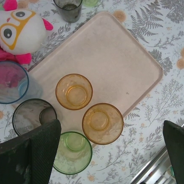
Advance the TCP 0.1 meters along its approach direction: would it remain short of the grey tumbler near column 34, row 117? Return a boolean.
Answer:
True
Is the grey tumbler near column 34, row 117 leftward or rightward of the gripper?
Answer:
Left
